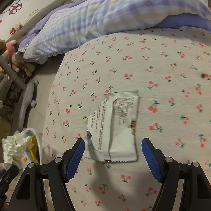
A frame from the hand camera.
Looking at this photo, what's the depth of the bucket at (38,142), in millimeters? 224
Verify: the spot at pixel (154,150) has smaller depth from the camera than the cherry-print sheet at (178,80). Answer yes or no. yes
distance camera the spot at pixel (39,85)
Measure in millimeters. 986
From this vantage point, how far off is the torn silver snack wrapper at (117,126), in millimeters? 135
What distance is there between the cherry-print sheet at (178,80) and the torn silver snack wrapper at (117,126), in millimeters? 119
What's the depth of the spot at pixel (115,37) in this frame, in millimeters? 218
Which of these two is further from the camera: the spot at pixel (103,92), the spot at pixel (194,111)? spot at pixel (103,92)
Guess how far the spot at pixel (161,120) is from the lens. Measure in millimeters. 117
